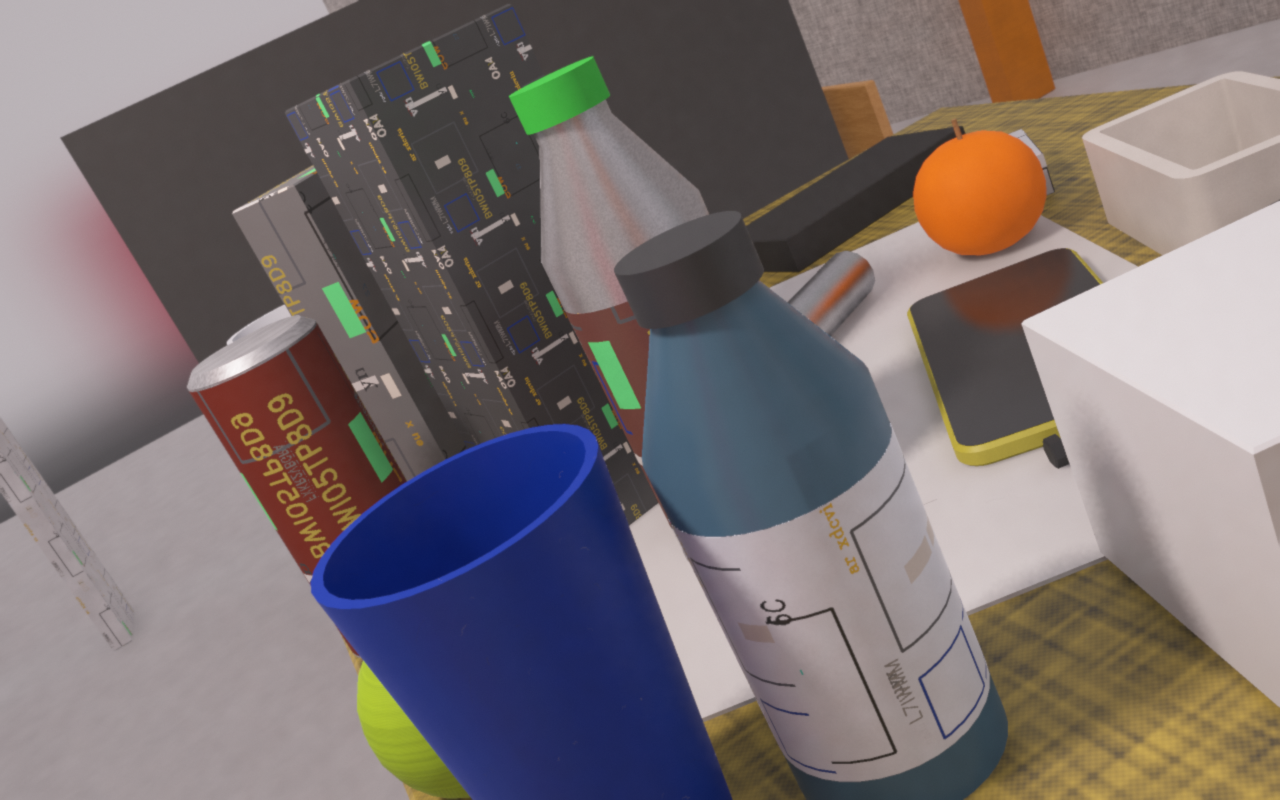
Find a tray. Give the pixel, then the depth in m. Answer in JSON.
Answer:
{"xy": [1191, 140], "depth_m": 0.541}

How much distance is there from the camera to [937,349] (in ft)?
1.59

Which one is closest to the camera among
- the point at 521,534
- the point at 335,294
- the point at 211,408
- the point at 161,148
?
the point at 521,534

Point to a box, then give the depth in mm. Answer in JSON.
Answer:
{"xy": [843, 201], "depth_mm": 703}

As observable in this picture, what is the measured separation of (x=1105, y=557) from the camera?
0.33 metres

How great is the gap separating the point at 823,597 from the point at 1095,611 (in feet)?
0.34

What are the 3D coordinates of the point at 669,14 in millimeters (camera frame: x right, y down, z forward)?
(25, -329, 1002)

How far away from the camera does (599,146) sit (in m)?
0.37

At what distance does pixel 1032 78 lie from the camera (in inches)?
138.94

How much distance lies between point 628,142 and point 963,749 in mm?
209

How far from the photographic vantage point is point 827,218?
2.284ft

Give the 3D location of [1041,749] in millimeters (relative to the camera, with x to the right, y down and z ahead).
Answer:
(95, 83, 279)

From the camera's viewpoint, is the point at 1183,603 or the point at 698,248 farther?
the point at 1183,603

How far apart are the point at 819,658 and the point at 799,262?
1.489 feet

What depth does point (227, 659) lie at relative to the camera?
236.5 cm

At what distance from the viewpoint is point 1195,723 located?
266 millimetres

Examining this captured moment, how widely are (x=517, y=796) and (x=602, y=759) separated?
0.02m

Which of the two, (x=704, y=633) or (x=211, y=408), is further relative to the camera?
(x=211, y=408)

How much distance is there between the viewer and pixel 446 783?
33.4cm
